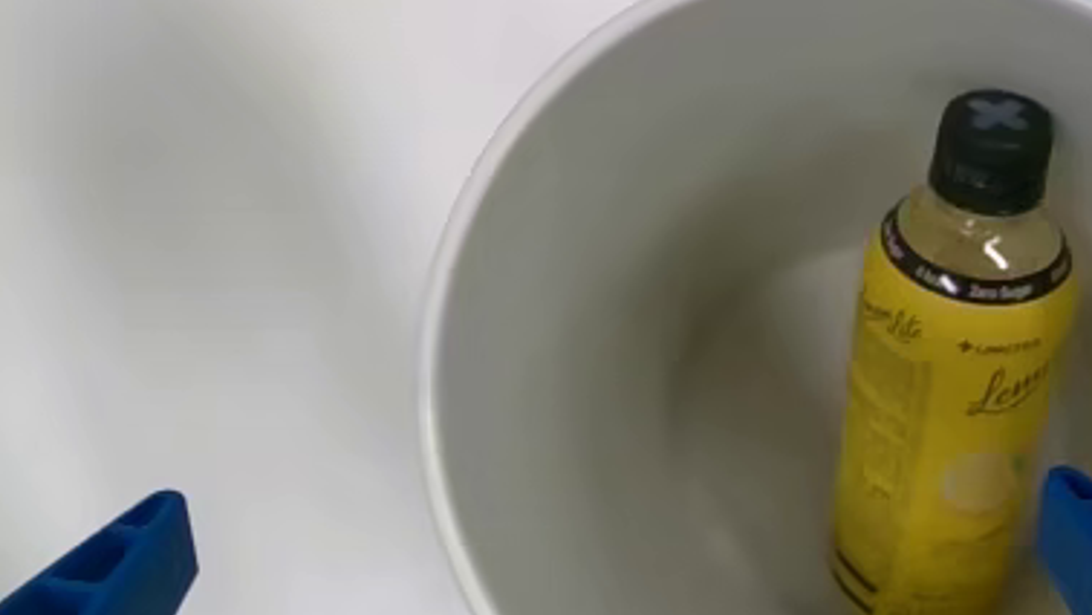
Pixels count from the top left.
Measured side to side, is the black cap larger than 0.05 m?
nope
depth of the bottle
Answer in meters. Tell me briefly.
It's 0.301 m away.
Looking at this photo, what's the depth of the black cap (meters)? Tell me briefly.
The depth is 0.298 m.
